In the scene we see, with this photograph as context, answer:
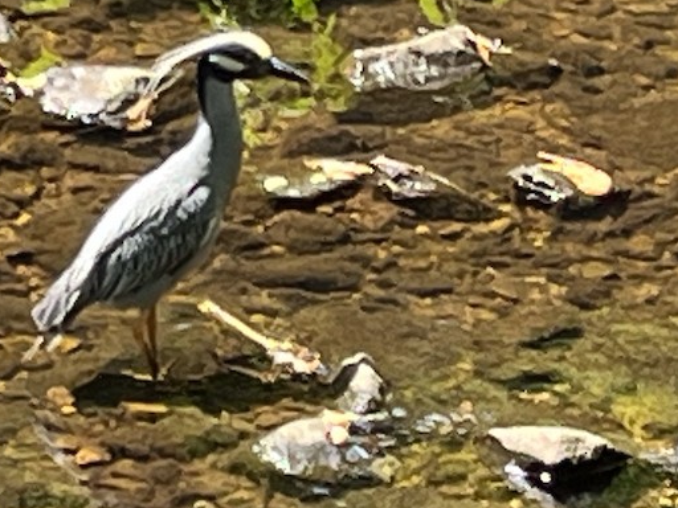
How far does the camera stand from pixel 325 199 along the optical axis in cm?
653

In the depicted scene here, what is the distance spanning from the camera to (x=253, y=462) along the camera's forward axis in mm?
5240

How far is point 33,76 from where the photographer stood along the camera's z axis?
23.7ft

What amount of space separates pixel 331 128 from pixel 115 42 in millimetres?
1035

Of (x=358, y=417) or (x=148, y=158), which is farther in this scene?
(x=148, y=158)

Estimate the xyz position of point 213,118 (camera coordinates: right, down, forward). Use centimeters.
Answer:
(-34, -37, 584)

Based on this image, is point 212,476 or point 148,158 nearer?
point 212,476

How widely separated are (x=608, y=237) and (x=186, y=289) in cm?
129

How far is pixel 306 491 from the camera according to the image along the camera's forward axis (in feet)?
16.8

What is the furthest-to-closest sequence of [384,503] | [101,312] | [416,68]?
[416,68] → [101,312] → [384,503]

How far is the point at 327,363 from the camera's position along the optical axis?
5.67 meters

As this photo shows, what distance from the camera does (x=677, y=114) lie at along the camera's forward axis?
718cm

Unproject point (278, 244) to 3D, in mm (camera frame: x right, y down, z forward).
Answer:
(-178, -29, 6297)

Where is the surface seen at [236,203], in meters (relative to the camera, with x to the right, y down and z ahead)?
(-0.31, -0.16, 6.52)

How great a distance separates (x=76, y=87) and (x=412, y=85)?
115 cm

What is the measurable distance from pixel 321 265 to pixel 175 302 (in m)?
0.44

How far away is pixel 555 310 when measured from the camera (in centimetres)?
598

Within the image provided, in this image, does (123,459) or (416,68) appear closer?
(123,459)

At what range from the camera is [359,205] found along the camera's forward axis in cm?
651

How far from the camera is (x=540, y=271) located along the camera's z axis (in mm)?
6185

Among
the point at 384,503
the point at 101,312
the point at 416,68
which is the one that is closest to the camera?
the point at 384,503

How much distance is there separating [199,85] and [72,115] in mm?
1189

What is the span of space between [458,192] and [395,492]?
5.48 ft
